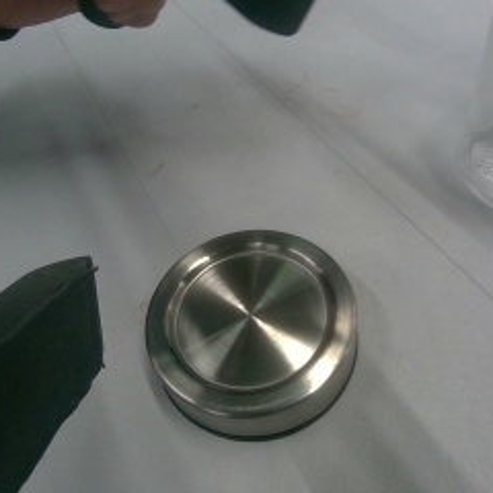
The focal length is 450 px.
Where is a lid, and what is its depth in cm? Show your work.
Position in the image: (253, 329)
Edges: (146, 334), (356, 334)
Apparent size = 356 - 146 = 210 px
True size ≈ 6.9 cm
Distance from the camera = focal length * true size / apparent size = 450 * 6.9 / 210 = 14.8 cm
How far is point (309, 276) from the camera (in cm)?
15.7
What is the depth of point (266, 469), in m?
0.14
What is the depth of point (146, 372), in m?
0.16
